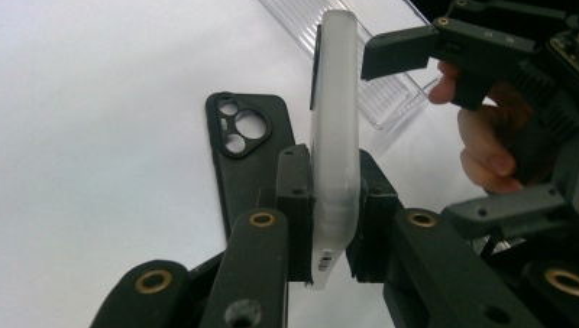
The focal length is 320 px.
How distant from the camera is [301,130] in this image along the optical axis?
0.312 metres

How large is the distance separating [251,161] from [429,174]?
0.723ft

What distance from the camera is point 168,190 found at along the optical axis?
0.240 metres

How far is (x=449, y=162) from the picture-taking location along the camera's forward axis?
38.9cm

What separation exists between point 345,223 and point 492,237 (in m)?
0.073

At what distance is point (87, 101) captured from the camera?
0.784 ft

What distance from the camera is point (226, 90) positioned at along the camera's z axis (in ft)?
0.964

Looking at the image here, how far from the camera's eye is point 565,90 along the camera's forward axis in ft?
0.464

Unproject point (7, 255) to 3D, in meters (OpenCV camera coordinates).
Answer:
(-0.170, 0.055, 0.188)

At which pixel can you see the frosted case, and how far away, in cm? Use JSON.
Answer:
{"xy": [335, 103], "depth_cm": 9.2}

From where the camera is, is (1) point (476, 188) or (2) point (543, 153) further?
(1) point (476, 188)

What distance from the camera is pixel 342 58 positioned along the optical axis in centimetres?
10.2

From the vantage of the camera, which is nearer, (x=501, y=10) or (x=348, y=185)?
(x=348, y=185)

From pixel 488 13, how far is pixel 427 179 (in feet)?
0.730

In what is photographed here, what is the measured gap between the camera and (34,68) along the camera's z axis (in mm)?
232

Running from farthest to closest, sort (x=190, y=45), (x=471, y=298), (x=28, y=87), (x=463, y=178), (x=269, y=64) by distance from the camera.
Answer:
(x=463, y=178) > (x=269, y=64) > (x=190, y=45) > (x=28, y=87) > (x=471, y=298)

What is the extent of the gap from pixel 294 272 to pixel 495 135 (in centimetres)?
18.1

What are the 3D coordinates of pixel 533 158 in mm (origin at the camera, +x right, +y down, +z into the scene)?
(137, -3, 175)
